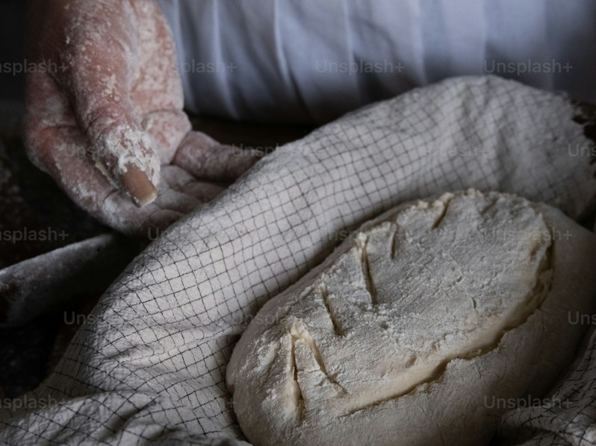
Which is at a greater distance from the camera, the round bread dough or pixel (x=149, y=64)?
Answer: pixel (x=149, y=64)
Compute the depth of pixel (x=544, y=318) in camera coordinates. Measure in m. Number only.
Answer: 0.644
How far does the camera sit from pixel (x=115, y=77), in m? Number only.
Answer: 0.684
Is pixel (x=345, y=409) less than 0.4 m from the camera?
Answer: No.
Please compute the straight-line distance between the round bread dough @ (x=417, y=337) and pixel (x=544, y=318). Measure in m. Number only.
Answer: 0.077
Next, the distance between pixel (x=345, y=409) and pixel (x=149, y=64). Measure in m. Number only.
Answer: 0.288
